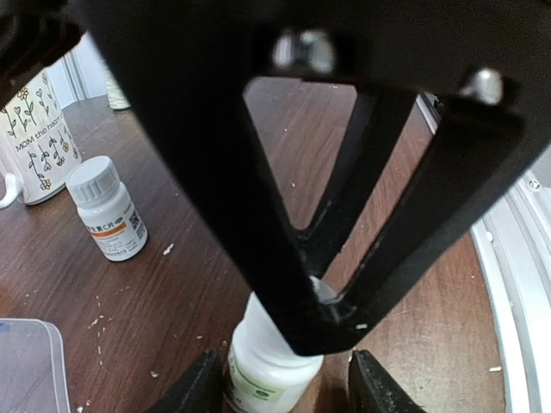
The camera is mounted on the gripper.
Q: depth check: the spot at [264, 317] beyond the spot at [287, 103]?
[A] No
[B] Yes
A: A
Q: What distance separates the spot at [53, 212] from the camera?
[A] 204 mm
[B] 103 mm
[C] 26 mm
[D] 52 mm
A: A
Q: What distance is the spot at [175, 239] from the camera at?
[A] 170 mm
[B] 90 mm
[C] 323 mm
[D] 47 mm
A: A
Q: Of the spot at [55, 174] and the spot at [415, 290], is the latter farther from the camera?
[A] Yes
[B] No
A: B
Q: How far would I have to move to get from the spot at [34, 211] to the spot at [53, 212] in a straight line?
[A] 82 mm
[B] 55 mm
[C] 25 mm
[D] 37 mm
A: D
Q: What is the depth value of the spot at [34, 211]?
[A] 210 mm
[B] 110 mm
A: A
